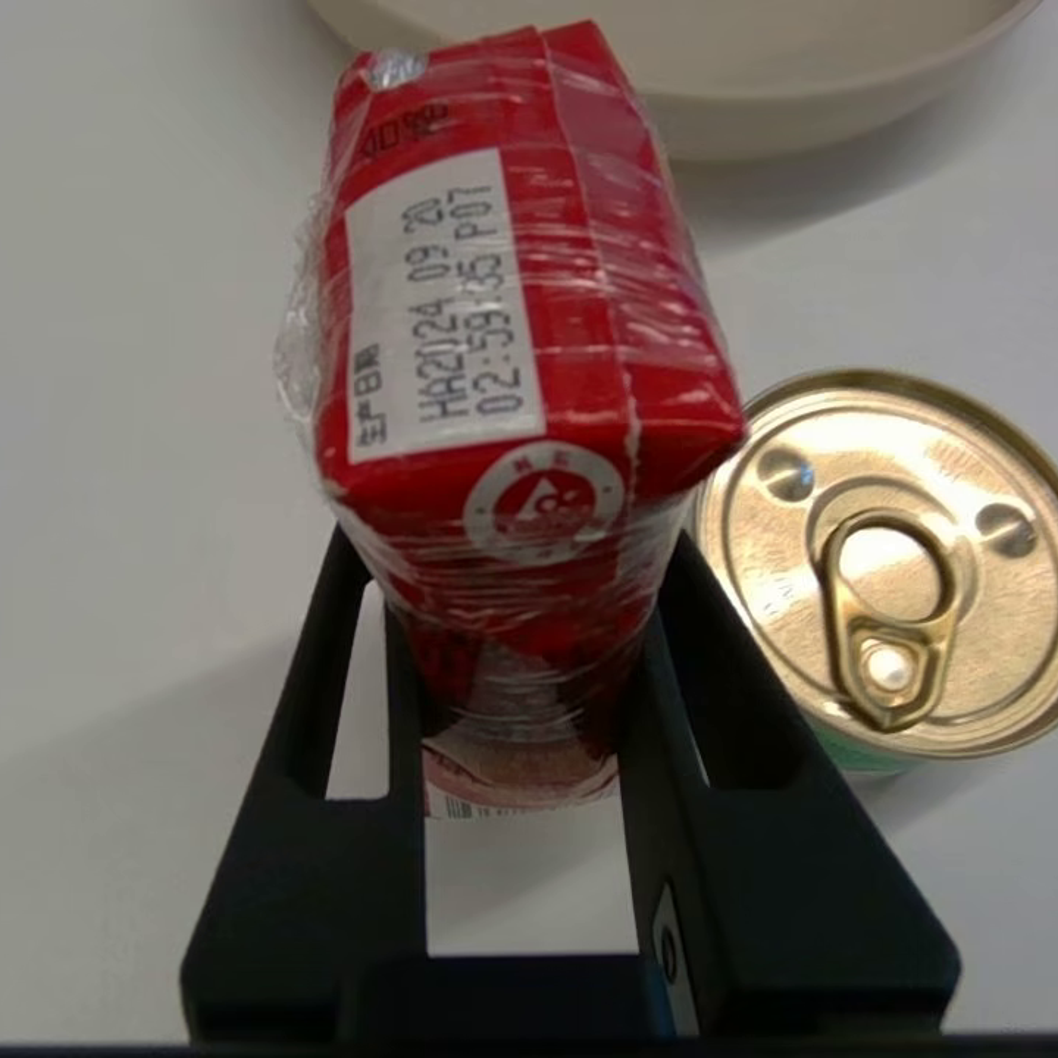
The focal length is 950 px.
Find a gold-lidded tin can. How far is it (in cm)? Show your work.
Pixel: (891, 523)
Opposite edges: (796, 380), (1026, 740)
Span in the image = √((1026 − 796)² + (740 − 380)²) = 427 px
Physical span ≈ 6.7 cm
Depth = focal length × physical span / span in the image = 950 × 6.7 / 427 = 14.9 cm
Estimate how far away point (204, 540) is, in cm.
18.1
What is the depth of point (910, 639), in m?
0.15
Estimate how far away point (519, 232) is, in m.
0.07
